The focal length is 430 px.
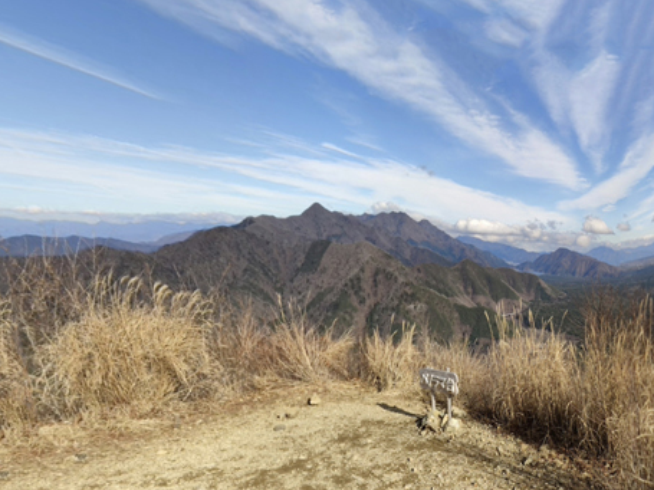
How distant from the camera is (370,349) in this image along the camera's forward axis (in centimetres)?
659

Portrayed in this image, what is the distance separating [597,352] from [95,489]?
4499 millimetres

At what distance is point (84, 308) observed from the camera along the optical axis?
5743 millimetres

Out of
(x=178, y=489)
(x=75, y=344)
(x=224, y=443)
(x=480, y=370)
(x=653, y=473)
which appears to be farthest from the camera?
(x=480, y=370)

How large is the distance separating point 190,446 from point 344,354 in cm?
343

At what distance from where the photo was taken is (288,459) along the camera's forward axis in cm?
387

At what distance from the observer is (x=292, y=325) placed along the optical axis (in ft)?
23.2

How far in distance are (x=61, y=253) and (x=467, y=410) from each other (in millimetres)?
6351

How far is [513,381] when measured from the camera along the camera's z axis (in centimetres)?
475

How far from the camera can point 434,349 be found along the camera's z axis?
23.8 ft

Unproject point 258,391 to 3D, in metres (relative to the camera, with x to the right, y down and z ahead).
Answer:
(-0.99, 2.10, 5.97)

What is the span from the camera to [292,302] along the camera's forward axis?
23.0 feet

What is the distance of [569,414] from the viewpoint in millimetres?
4132

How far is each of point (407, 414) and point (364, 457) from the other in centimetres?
133

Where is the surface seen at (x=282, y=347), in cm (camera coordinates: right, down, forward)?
(-73, 166, 680)

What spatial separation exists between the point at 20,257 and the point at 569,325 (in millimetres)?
7711

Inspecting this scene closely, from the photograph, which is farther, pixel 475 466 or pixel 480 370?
pixel 480 370

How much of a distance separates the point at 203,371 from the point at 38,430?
2005 millimetres

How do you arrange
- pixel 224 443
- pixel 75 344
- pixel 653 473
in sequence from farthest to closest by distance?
pixel 75 344, pixel 224 443, pixel 653 473

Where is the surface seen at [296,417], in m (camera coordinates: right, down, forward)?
(-0.37, 2.05, 4.97)

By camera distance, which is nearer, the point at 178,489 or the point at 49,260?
the point at 178,489

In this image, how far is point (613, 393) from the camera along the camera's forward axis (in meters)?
3.68
